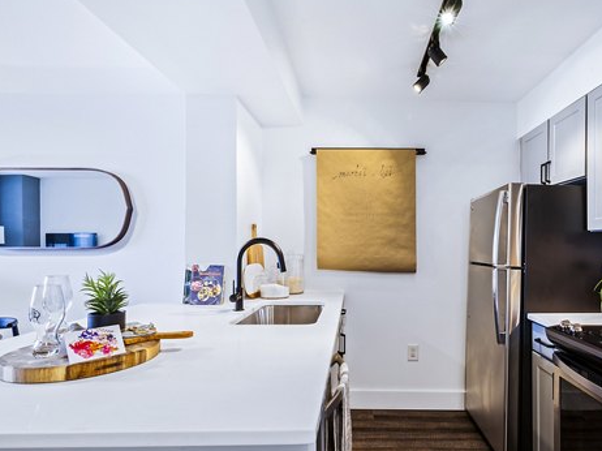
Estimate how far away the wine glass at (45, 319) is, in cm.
112.3
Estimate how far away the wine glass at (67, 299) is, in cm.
115.4
